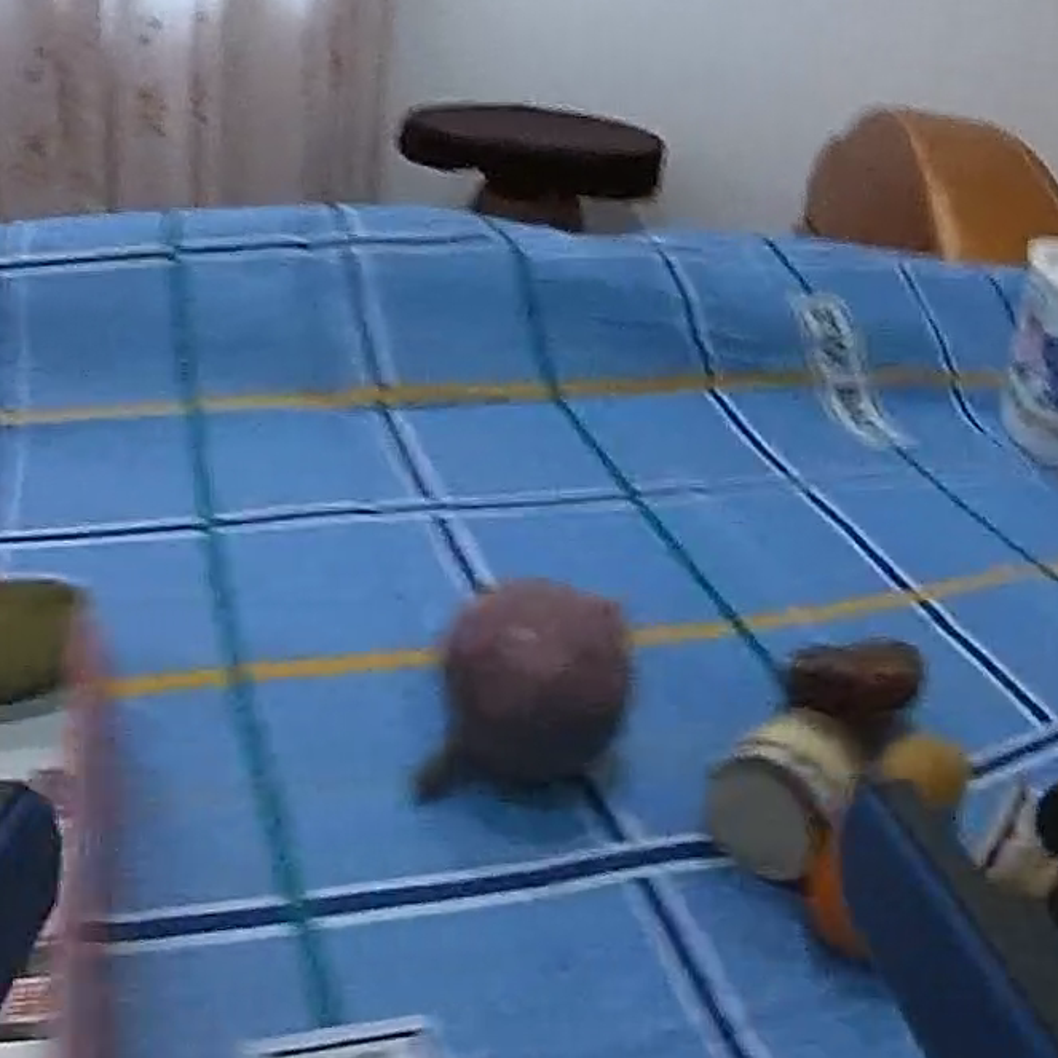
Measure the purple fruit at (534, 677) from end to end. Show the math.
True size ≈ 5.0 cm
Edges: (516, 785), (551, 580)
Size in the image = √((551 − 516)² + (785 − 580)²) = 208 px
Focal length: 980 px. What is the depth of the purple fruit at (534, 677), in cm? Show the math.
Distance = focal length × true size / size in the image = 980 × 5.0 / 208 = 23.6 cm
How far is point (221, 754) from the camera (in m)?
0.24
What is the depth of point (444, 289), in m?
0.42
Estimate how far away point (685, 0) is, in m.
2.19
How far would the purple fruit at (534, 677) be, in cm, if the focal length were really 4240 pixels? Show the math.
Distance = focal length × true size / size in the image = 4240 × 5.0 / 208 = 101.9 cm
